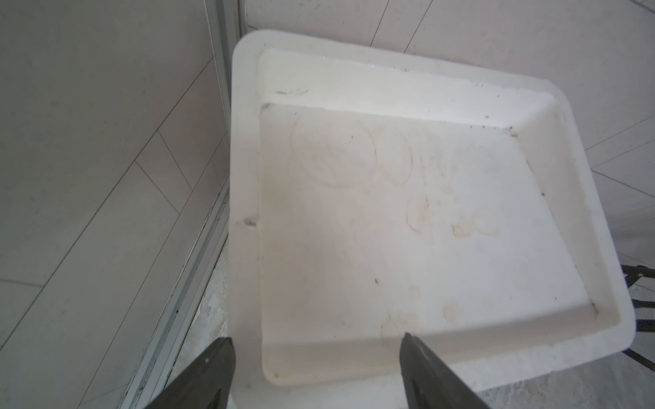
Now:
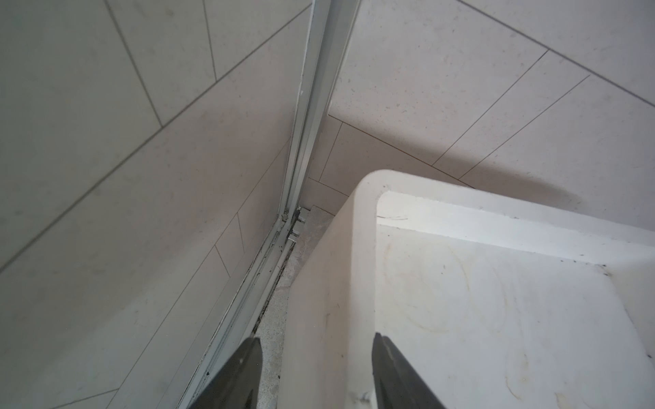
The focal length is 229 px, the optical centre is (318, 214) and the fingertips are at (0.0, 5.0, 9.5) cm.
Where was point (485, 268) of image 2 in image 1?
[394, 136]
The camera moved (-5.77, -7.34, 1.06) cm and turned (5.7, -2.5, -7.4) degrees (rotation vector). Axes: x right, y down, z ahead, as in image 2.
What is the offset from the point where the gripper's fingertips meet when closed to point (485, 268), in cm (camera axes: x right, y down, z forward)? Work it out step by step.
Same point in image 1: (394, 136)
Lens distortion: small, but non-square pixels can throw off triangulation
Depth ≈ 16.5 cm
Right of the camera ≈ 12.1 cm
Down from the camera ≈ 3.7 cm
Offset = (right, down, depth) - fingertips = (12.1, 3.7, 16.5) - (0.0, 5.0, 9.5) = (12.1, -1.3, 7.0) cm
Is that point where the fingertips would close? no
